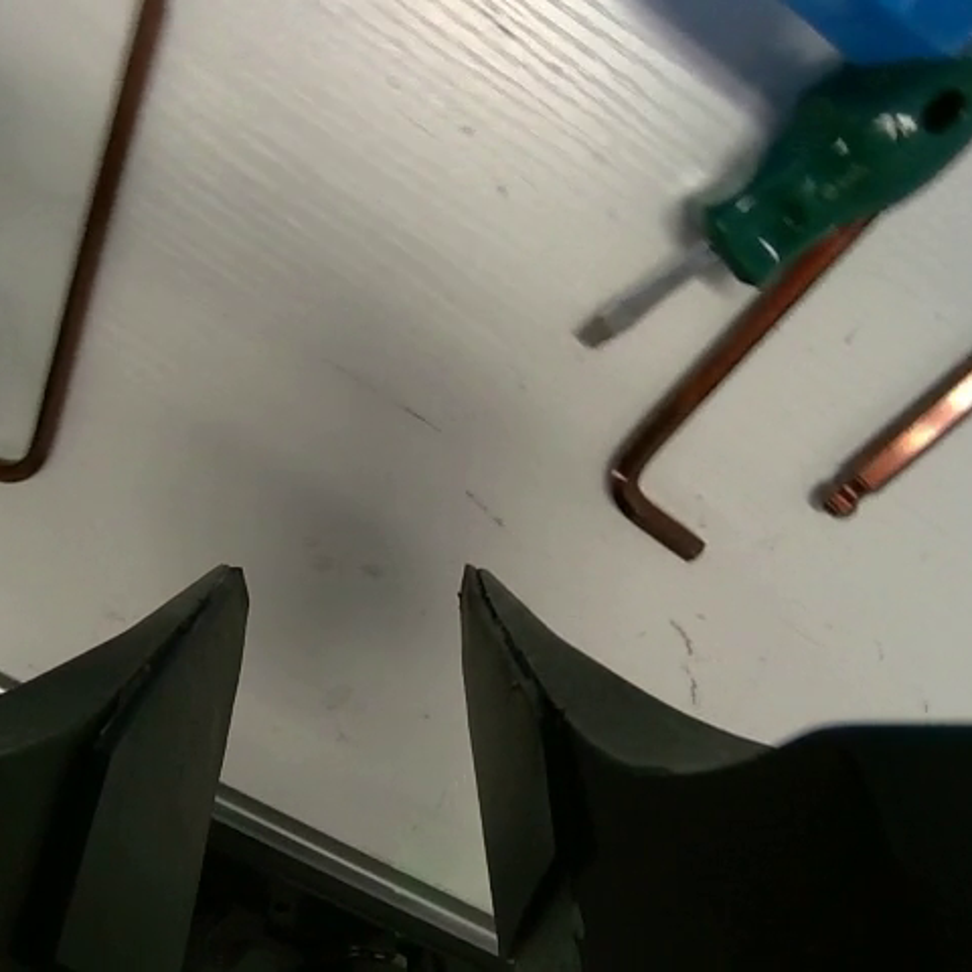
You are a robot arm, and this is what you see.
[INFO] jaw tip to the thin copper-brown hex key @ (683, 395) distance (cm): 11.9
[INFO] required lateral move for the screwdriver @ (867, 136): right
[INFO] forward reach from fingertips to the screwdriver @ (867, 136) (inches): 3.2
